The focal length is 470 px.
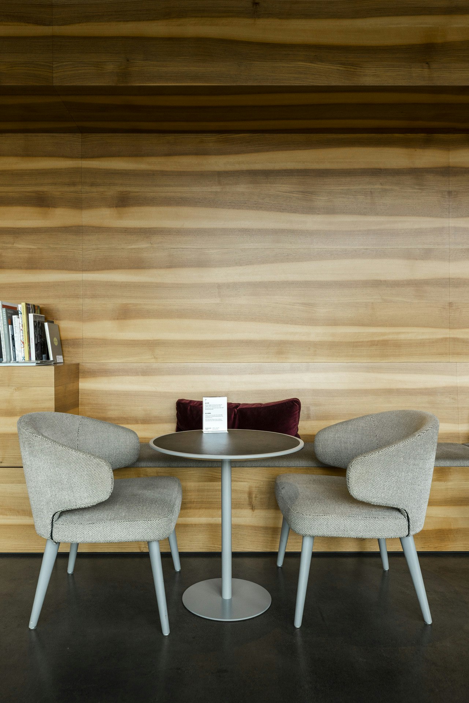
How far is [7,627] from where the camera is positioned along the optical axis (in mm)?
2090

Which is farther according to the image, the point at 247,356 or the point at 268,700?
the point at 247,356

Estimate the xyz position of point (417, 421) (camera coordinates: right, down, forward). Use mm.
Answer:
(909, 347, 2328)

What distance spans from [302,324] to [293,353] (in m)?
0.22

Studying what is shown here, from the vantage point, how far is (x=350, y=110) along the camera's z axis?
10.2 ft

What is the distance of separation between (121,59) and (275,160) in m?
1.20

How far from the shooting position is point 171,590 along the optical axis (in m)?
2.40

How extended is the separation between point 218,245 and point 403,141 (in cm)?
155

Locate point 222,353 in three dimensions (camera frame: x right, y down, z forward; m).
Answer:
(-0.09, 0.01, 3.45)

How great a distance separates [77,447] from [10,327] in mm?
988

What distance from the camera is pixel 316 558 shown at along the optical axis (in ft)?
9.27

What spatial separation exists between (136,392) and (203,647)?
5.92 ft

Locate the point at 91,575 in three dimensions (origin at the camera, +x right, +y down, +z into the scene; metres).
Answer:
(-0.79, 1.23, 2.59)

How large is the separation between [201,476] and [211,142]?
236cm

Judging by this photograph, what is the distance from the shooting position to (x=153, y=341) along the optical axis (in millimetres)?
3443

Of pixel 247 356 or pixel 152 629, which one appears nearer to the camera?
pixel 152 629

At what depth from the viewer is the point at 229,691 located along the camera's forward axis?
1.70 m

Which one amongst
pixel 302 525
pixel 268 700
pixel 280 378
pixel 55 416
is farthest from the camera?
pixel 280 378

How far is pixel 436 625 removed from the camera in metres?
2.10

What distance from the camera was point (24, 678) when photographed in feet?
5.77

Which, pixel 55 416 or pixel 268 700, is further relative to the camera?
pixel 55 416

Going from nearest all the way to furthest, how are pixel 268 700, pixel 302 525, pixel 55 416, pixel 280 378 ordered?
1. pixel 268 700
2. pixel 302 525
3. pixel 55 416
4. pixel 280 378

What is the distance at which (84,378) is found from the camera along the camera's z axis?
11.1 ft
